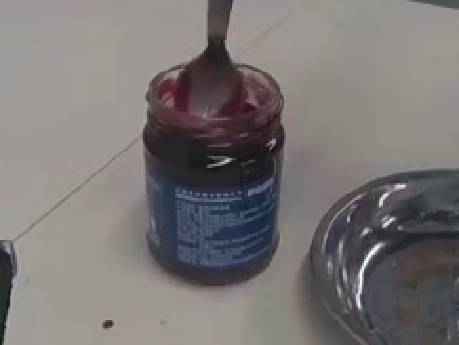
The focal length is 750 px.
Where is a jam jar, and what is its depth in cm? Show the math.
Pixel: (214, 172)
Opposite edges: (145, 174), (280, 174)
Apparent span = 280 - 145 = 135 px
True span ≈ 5.4 cm
Depth = focal length · true span / apparent span = 750 · 5.4 / 135 = 30.0 cm
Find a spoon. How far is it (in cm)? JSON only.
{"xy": [208, 82], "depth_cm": 29.0}
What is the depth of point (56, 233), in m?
0.350
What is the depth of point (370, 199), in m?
0.330
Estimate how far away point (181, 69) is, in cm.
30.0
